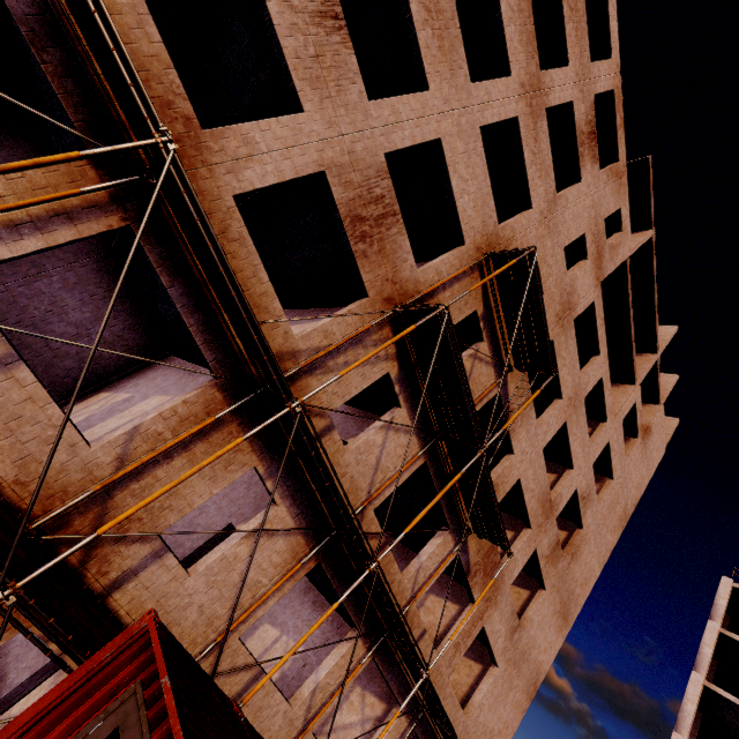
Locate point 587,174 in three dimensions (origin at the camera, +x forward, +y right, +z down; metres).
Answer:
(15.19, 8.95, -8.00)

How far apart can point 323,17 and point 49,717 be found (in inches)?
465

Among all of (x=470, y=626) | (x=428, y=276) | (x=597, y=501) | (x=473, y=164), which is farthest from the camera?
(x=597, y=501)

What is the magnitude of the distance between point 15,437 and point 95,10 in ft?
18.1

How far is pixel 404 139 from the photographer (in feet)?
30.0

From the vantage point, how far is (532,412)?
1450 cm

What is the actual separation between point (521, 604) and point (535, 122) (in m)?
19.9

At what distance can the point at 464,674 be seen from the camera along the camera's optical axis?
51.0ft

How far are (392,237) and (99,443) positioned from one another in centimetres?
743

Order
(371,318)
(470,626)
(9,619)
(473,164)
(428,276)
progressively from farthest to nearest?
(470,626) → (473,164) → (428,276) → (371,318) → (9,619)

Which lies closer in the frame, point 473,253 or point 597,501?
point 473,253

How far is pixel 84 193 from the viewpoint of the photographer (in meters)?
5.35

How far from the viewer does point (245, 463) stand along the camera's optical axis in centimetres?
752

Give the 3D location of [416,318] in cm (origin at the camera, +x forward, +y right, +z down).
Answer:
(902, 114, -125)

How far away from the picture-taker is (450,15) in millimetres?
9664

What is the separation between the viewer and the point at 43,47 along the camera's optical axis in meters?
5.11

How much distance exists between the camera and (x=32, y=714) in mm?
4133

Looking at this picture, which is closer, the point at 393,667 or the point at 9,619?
the point at 9,619

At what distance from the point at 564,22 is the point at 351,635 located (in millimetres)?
20995

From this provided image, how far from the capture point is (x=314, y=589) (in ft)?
55.6

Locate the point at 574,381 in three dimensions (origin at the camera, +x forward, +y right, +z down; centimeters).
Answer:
(1648, 914, 54)

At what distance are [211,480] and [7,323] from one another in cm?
921

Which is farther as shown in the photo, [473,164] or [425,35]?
[473,164]
